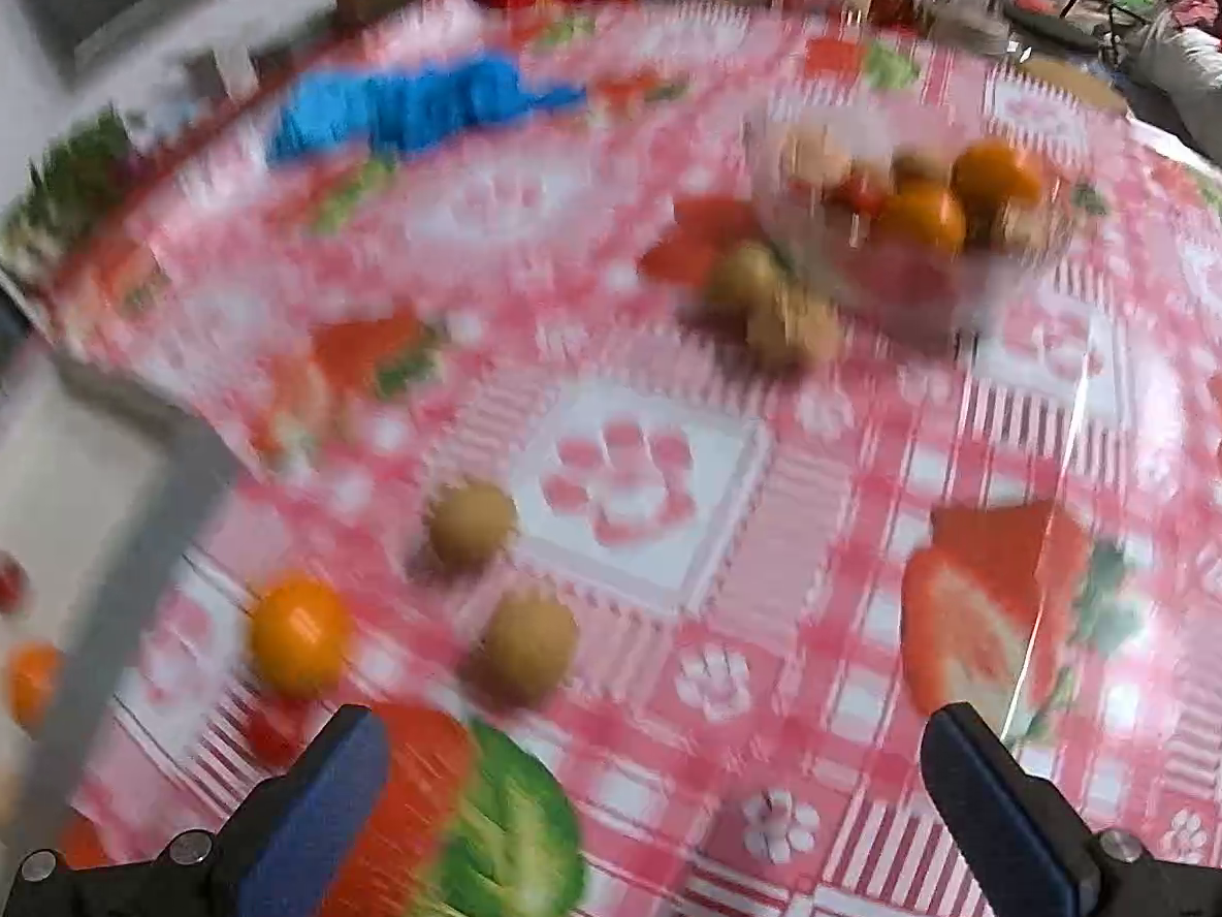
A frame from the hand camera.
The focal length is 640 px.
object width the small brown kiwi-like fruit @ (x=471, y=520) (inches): 1.1
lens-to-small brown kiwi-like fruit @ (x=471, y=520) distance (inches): 6.6
